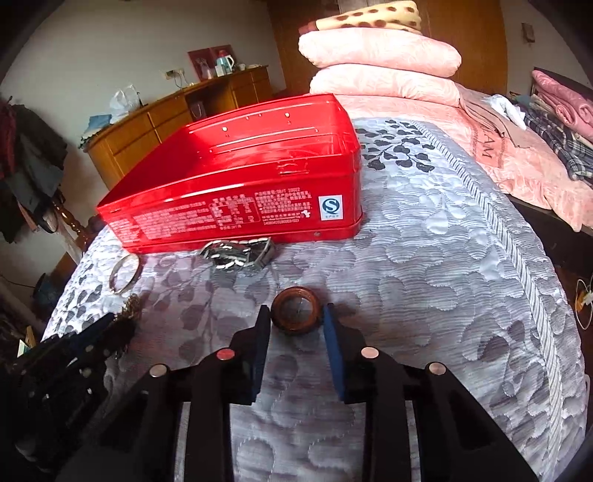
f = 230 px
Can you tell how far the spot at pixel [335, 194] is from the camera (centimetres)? 13.8 cm.
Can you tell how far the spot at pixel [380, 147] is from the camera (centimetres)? 26.3 cm.
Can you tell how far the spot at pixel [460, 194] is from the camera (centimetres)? 17.8 cm.
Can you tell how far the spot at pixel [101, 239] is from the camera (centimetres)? 24.9 cm.
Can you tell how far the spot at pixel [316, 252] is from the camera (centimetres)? 16.1 cm.
